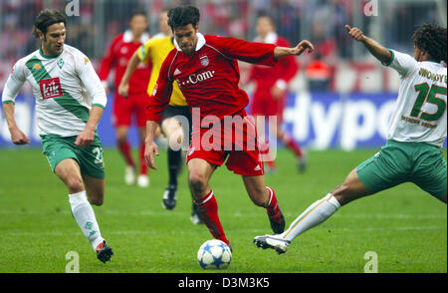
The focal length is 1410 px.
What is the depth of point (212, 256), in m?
12.227
